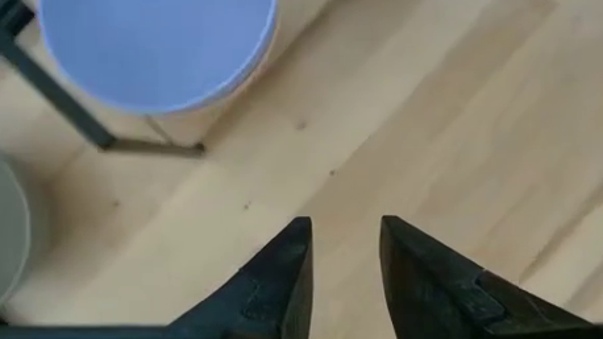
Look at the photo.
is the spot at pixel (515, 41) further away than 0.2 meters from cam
yes
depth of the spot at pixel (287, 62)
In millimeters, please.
around 386 millimeters
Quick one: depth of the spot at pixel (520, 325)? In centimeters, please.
around 5.5 centimeters
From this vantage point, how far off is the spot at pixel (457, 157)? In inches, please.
around 15.1 inches
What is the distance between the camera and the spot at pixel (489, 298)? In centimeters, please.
around 6.3 centimeters
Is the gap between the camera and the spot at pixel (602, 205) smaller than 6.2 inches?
no
